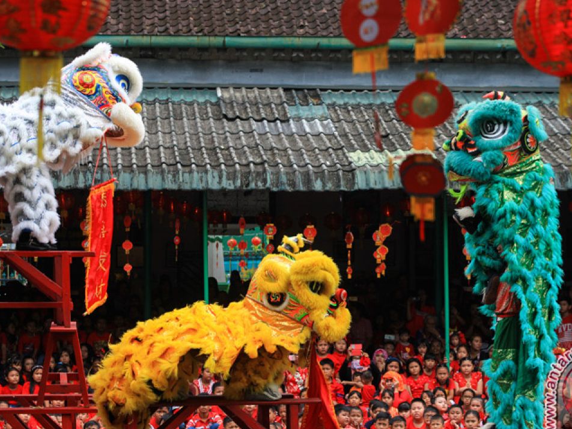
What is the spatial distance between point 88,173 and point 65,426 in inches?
273

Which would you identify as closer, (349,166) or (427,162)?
(427,162)

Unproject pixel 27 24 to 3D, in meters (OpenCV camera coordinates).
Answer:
(-1.03, -0.75, 7.80)

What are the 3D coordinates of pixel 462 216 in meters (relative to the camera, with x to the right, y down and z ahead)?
(1.10, 0.01, 12.17)

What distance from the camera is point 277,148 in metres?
20.8

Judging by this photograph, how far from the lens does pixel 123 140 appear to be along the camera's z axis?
45.8ft

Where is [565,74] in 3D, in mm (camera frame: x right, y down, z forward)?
(1186, -595, 8310)

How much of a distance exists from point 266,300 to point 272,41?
1064 centimetres

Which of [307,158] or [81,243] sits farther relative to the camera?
[81,243]

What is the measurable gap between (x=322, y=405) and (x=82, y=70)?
2.88 m

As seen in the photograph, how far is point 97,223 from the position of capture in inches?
549

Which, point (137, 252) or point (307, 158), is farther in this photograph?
point (137, 252)

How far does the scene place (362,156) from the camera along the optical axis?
811 inches

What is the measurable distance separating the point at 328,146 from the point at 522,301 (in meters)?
9.26

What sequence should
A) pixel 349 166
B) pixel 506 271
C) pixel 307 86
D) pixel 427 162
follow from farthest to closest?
pixel 307 86 → pixel 349 166 → pixel 506 271 → pixel 427 162

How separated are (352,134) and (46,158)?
29.5 feet

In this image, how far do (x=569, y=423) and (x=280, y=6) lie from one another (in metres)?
11.1

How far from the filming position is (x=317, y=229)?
86.2ft

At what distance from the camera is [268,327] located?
1269 centimetres

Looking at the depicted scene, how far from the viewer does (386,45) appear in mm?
8168

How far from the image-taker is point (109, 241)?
556 inches

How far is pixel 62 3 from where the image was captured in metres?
7.80

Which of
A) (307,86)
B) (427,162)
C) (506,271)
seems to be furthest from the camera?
(307,86)
